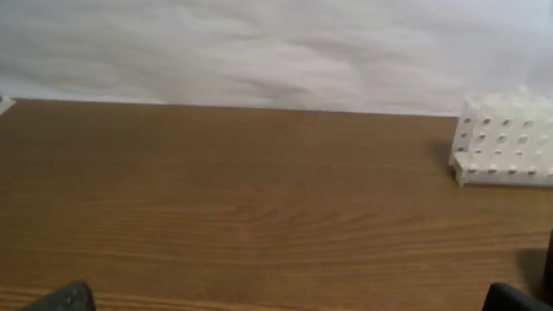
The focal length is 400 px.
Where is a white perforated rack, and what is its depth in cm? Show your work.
Pixel: (532, 140)
Edges: (549, 184), (552, 98)
Size in the image = sqrt((552 - 549)**2 + (184 - 98)**2) = 86 px
True size ~ 9.8 cm
Depth = focal length * true size / size in the image = 400 * 9.8 / 86 = 45.6 cm
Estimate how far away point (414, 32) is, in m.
0.566
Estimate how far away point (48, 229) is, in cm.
38.5
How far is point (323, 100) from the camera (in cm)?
63.0
